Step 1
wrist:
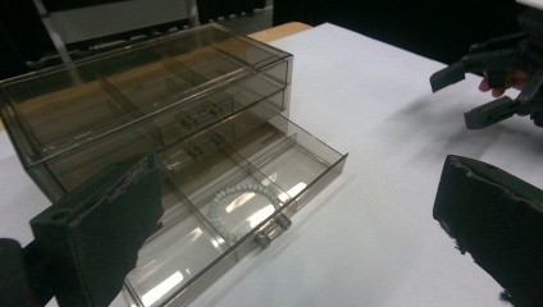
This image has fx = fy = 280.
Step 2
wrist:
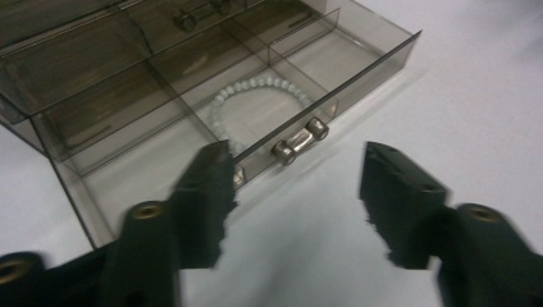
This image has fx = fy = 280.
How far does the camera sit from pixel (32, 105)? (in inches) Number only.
5.5
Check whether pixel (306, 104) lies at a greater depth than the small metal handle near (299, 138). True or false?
true
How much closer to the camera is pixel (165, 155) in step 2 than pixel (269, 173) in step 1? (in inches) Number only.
5.2
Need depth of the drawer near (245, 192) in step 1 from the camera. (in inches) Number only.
11.1
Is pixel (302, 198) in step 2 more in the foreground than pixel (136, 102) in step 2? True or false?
true
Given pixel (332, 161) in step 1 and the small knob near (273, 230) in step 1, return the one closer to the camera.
small knob near (273, 230) in step 1
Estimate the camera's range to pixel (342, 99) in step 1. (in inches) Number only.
16.4
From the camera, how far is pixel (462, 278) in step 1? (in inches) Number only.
8.8
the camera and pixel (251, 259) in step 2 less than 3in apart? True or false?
false
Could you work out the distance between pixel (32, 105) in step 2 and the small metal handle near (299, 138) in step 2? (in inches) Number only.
5.4
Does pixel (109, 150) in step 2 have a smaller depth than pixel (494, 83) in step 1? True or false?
true
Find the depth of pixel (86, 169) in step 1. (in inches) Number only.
7.4
